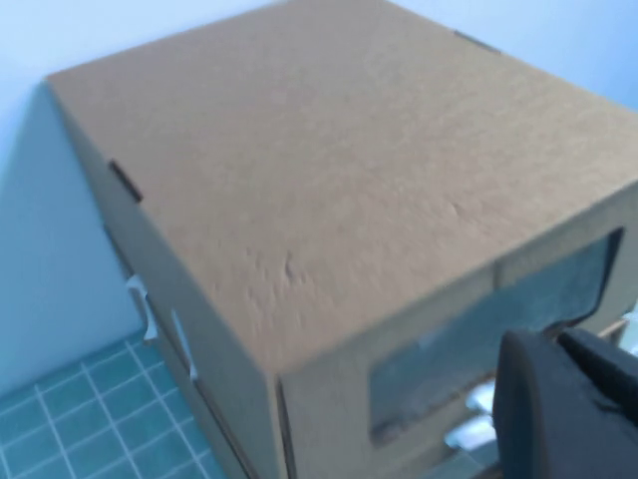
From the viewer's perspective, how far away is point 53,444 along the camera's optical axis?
587 mm

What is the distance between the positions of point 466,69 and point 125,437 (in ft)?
1.476

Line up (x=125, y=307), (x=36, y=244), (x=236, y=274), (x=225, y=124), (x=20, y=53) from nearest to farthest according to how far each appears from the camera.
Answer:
(x=236, y=274) < (x=225, y=124) < (x=20, y=53) < (x=36, y=244) < (x=125, y=307)

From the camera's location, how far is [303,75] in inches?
17.17

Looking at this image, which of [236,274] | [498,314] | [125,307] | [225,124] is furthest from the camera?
[125,307]

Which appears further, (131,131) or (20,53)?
(20,53)

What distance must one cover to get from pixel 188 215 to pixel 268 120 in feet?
0.328

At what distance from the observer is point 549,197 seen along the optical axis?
31.6 centimetres

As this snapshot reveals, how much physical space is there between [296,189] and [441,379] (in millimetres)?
134

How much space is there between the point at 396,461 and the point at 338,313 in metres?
0.139

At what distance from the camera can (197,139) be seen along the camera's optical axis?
385mm

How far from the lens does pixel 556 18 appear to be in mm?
753

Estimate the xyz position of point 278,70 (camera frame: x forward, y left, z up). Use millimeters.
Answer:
(445, 27, 128)

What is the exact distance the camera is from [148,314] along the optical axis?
1.707ft

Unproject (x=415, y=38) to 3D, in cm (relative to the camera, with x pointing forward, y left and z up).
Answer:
(46.5, -7.6, 15.8)

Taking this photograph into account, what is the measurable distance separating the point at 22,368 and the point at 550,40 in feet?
2.364

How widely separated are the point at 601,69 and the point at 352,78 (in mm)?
595

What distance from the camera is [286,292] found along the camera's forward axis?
11.01 inches

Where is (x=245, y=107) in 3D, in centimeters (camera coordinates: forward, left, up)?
(40.9, 4.7, 9.3)

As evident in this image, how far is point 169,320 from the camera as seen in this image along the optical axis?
1.410 feet

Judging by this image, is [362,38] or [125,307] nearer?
[362,38]

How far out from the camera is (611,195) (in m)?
0.319

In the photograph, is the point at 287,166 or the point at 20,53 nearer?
the point at 287,166
